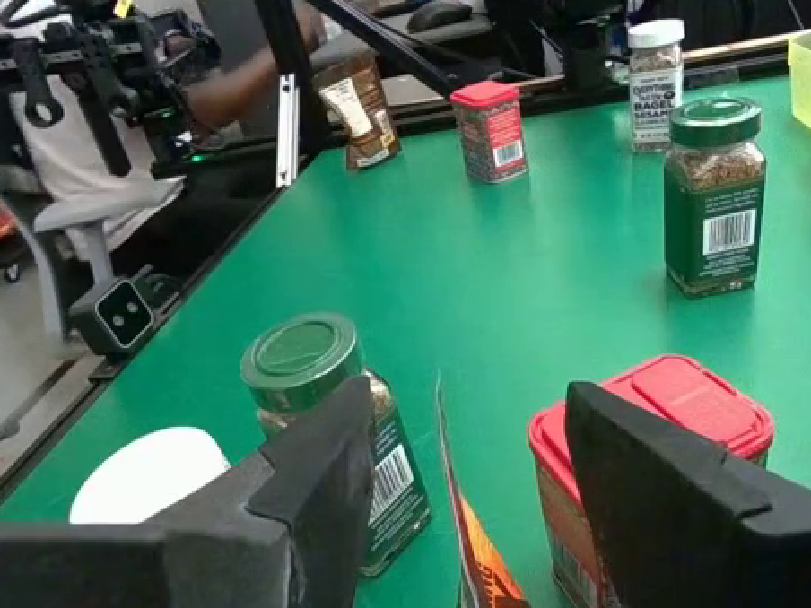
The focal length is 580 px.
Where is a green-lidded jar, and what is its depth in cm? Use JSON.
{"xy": [716, 158], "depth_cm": 30.5}
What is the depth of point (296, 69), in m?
0.74
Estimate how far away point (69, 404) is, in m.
0.41
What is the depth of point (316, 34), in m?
0.76
